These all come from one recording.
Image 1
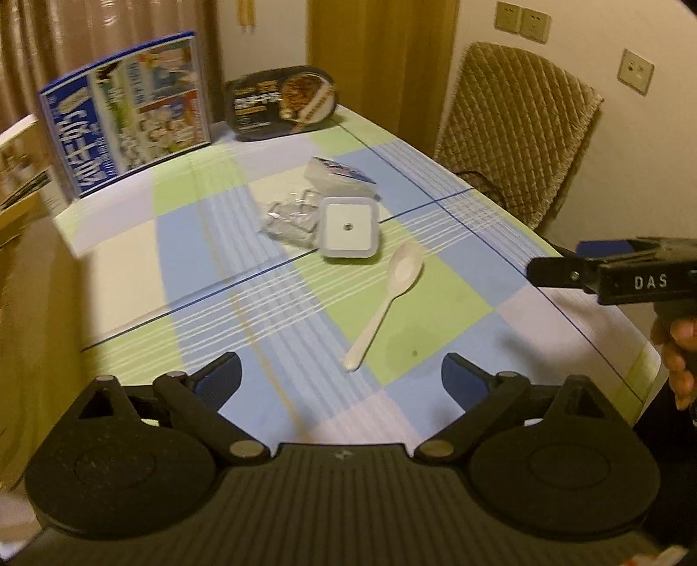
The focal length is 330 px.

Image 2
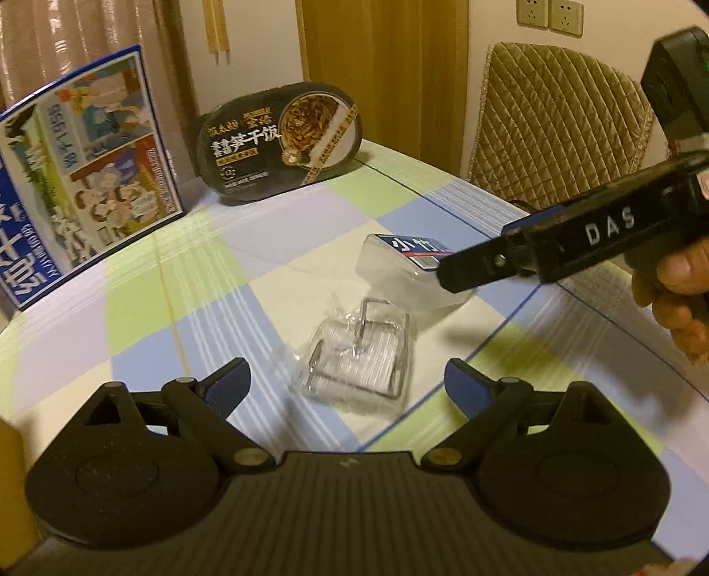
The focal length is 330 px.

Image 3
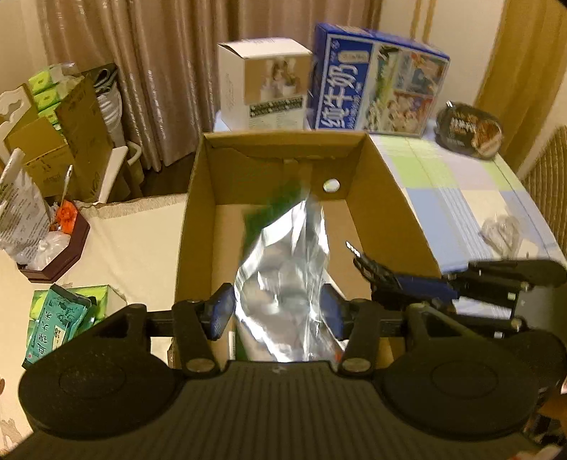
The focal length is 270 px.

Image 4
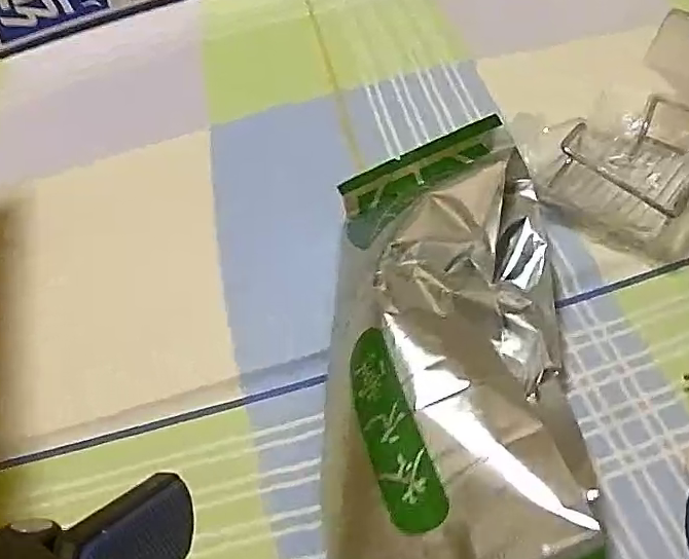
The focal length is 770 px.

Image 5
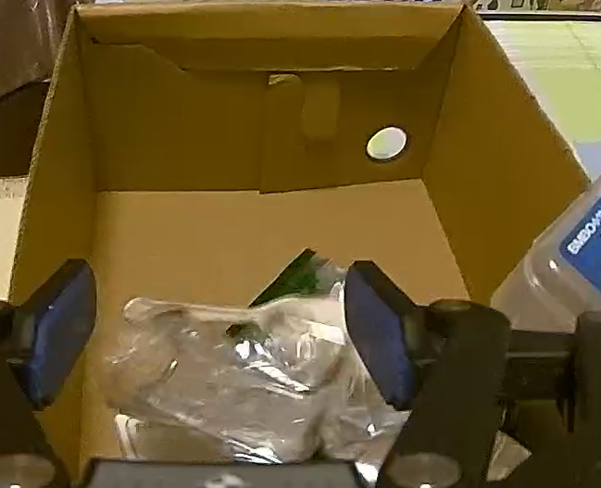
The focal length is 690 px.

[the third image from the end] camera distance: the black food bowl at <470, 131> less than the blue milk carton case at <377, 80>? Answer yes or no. No.
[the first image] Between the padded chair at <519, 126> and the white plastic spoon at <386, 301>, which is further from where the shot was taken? The padded chair, it's more distant.
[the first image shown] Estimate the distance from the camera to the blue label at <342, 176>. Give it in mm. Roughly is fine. Depth: 369 mm.
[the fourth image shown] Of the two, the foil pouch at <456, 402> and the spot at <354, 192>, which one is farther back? The more distant is the spot at <354, 192>.
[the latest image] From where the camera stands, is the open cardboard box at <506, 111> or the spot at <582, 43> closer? The open cardboard box at <506, 111> is nearer the lens.
